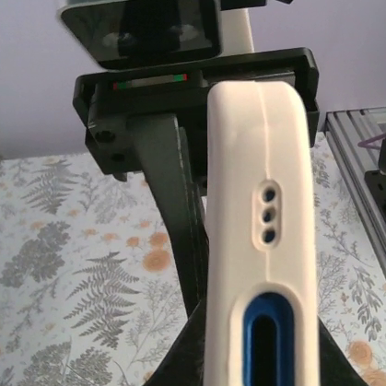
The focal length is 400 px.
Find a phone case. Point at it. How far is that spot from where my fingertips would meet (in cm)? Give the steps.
Where the fingertips would meet: at (253, 320), depth ≈ 9.5 cm
Phone case: at (264, 167), depth ≈ 6.2 cm
Forward = object depth - fingertip depth = 6.2 - 9.5 = -3.3 cm
Right of the fingertips ≈ 0.1 cm
Down from the fingertips ≈ -3.6 cm
Total distance = √(forward² + right² + down²) = √((-3.3)² + 0.1² + (-3.6)²) = 4.9 cm
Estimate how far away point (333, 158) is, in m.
0.754
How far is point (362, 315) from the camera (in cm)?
50.2
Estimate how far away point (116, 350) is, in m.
0.481
